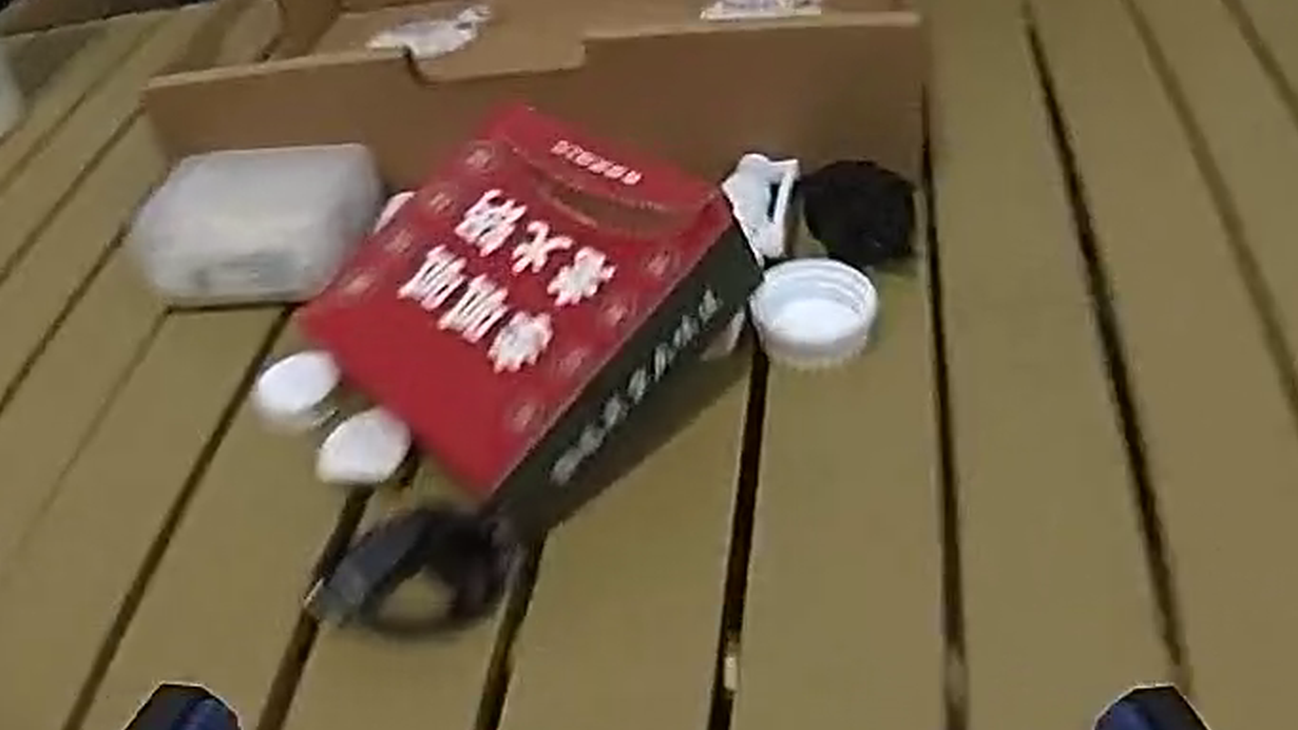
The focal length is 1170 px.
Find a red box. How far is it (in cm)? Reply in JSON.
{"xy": [552, 289], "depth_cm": 33.8}
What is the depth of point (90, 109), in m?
0.60
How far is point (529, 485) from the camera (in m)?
0.32
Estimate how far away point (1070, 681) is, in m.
0.28
